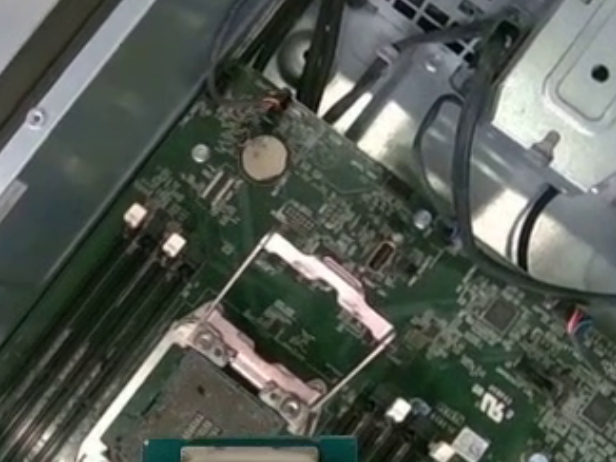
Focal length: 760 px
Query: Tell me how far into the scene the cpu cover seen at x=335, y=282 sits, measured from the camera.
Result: 28.1 cm
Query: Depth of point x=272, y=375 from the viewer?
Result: 31.4 cm
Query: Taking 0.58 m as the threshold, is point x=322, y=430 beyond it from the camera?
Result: No
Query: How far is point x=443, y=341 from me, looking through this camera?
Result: 33.4 cm
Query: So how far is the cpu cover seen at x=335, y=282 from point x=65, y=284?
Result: 11.9 cm
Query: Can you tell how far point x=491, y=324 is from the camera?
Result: 33.7 cm
